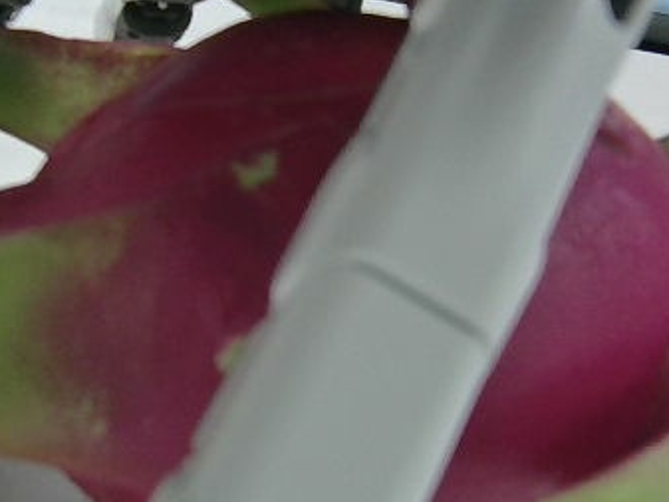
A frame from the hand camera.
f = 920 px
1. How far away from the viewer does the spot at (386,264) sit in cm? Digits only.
7.0
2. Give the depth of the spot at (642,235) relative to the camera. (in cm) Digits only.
11.1
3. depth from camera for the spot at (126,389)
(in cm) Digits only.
9.8
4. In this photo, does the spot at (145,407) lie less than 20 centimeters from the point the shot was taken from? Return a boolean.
True
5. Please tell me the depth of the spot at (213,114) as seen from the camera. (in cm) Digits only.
10.2
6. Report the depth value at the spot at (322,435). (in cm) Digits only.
6.9
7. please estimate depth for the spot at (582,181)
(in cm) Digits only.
10.5
